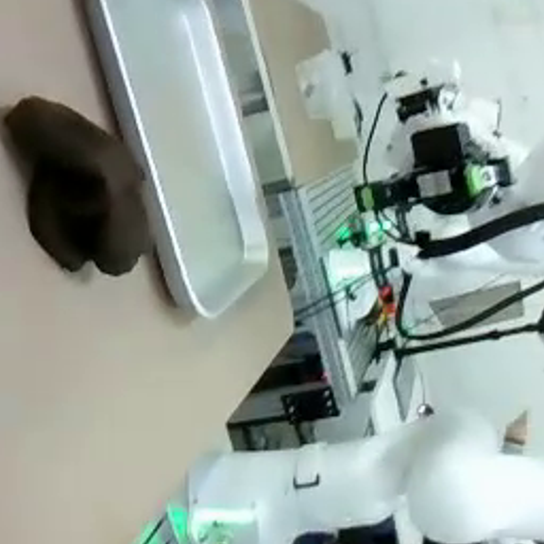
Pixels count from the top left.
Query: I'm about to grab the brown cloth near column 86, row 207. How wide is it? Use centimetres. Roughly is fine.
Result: 8 cm
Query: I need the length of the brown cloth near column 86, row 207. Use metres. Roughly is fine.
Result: 0.12 m
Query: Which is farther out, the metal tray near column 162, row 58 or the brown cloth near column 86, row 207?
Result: the metal tray
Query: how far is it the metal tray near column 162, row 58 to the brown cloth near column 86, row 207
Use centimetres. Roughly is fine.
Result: 34 cm
